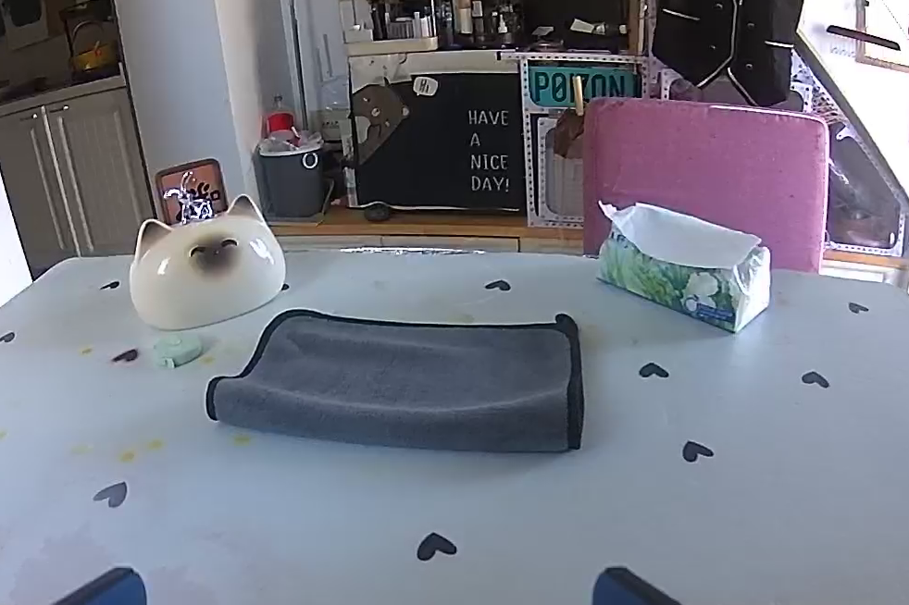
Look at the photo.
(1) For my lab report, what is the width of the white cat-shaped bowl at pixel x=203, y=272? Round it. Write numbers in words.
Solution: Four inches.
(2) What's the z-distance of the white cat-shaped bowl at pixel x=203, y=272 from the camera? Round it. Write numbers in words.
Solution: Twenty-seven inches.
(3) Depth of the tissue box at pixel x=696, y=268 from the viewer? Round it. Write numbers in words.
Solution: Twenty-four inches.
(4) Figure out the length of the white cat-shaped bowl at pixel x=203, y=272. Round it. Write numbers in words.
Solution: Seven inches.
